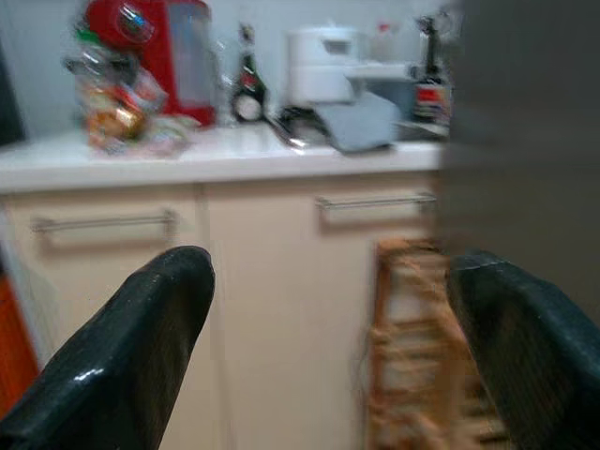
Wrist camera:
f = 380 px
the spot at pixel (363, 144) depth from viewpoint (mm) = 619
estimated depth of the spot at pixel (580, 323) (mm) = 64
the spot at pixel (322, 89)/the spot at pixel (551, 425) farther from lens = spot at pixel (322, 89)
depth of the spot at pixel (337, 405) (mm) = 847
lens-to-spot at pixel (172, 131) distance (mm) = 620
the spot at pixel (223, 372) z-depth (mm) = 748
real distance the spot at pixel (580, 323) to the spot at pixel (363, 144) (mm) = 576
